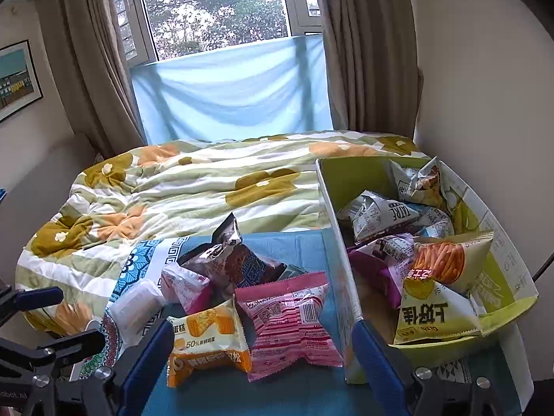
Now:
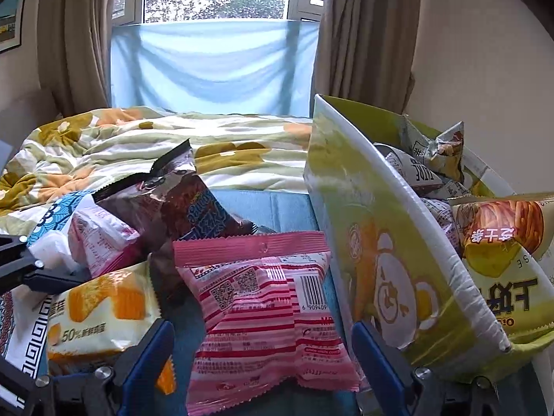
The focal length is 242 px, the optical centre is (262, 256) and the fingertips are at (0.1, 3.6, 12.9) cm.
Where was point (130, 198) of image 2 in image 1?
[204, 263]
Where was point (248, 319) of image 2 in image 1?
[276, 328]
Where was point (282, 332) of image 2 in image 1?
[293, 334]
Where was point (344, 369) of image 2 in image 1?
[332, 354]
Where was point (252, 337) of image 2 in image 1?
[279, 337]
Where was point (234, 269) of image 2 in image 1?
[269, 303]
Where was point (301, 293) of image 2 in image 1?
[303, 314]
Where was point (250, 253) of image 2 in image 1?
[278, 291]
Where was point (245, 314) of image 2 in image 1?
[275, 326]
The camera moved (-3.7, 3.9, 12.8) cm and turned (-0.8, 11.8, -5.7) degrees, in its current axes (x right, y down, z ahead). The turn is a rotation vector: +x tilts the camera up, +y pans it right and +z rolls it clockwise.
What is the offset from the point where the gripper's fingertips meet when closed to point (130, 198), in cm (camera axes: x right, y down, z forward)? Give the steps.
In image 1: (204, 263)
Lens distortion: too large to triangulate
Estimated depth ≈ 16.5 cm
Right of the camera ≈ -10.2 cm
Down from the camera ≈ -4.5 cm
Offset = (right, down, depth) − fingertips = (-10.2, -4.5, 16.5) − (0.1, 3.6, 12.9) = (-10.3, -8.1, 3.6) cm
Would closing now pinch that exact spot? no
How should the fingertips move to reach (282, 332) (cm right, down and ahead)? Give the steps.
In image 1: (293, 334)
Lens distortion: too large to triangulate
Estimated depth ≈ 13.3 cm
Right of the camera ≈ 1.2 cm
Down from the camera ≈ 4.3 cm
Offset = (right, down, depth) − fingertips = (1.2, 4.3, 13.3) − (0.1, 3.6, 12.9) = (1.1, 0.7, 0.4) cm
Would closing now pinch that exact spot? yes
